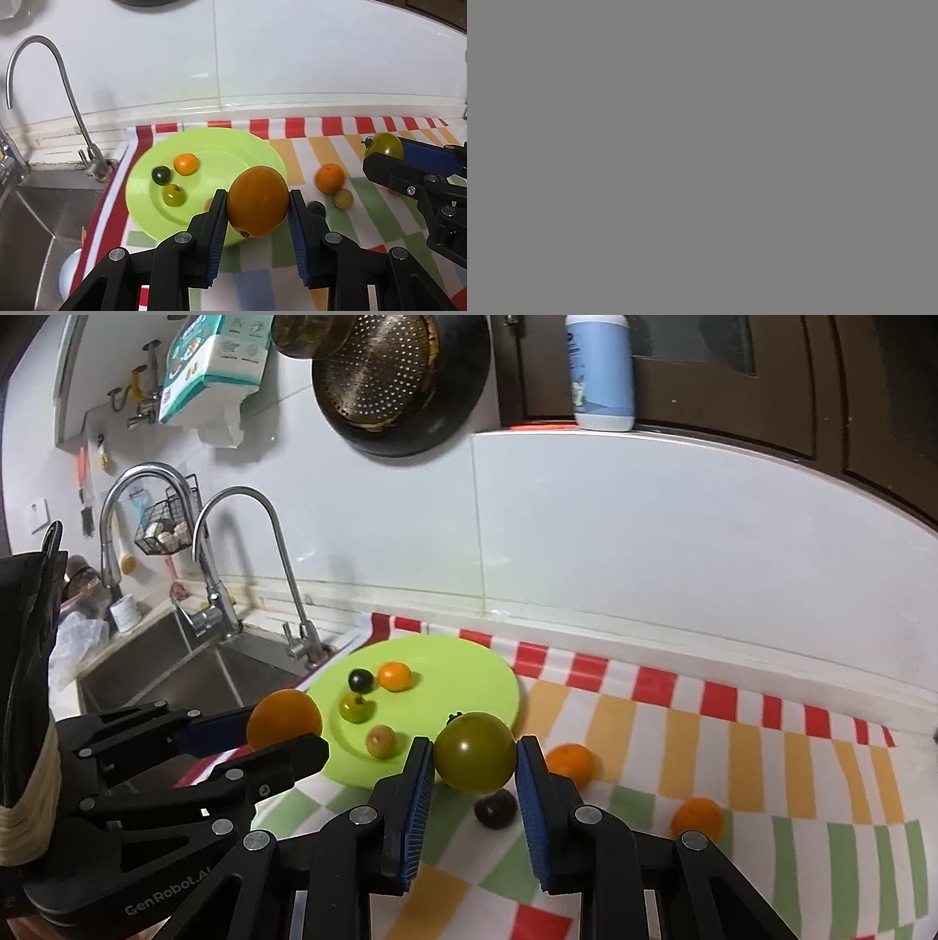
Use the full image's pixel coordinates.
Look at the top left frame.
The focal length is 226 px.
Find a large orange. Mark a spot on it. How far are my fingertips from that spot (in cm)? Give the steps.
Where the fingertips would meet: pixel (257, 197), depth: about 13.1 cm
Large orange: pixel (258, 202), depth: about 9.8 cm
Forward = object depth - fingertip depth = 9.8 - 13.1 = -3.3 cm
Right of the fingertips: about 0.1 cm
Down from the fingertips: about -0.6 cm
Total distance = sqrt(forward^2 + right^2 + down^2) = sqrt((-3.3)^2 + 0.1^2 + (-0.6)^2) = 3.4 cm
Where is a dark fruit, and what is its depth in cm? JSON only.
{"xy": [160, 175], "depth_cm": 28.0}
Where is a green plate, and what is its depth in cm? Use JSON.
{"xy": [257, 146], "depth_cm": 34.1}
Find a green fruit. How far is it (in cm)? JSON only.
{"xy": [173, 195], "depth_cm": 25.1}
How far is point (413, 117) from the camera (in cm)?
43.8
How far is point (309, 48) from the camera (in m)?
0.348
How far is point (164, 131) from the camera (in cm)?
37.3
